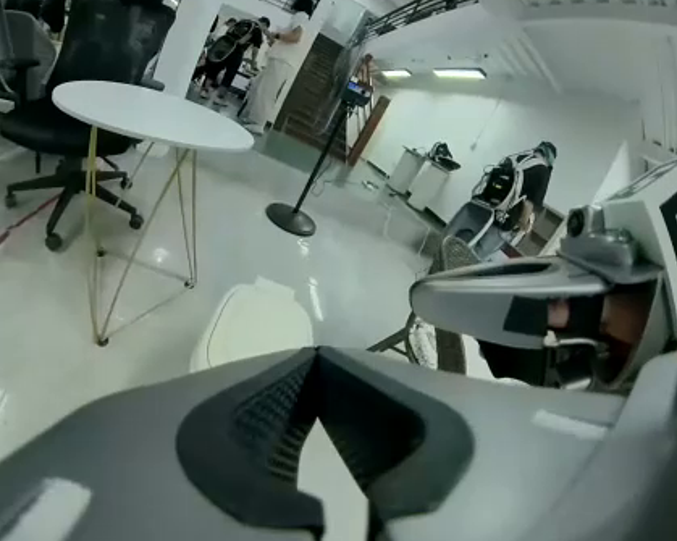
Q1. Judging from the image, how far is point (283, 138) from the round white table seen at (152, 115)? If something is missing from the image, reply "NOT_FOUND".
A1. 10.0 ft.

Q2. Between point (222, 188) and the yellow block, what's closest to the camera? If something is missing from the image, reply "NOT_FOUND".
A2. NOT_FOUND

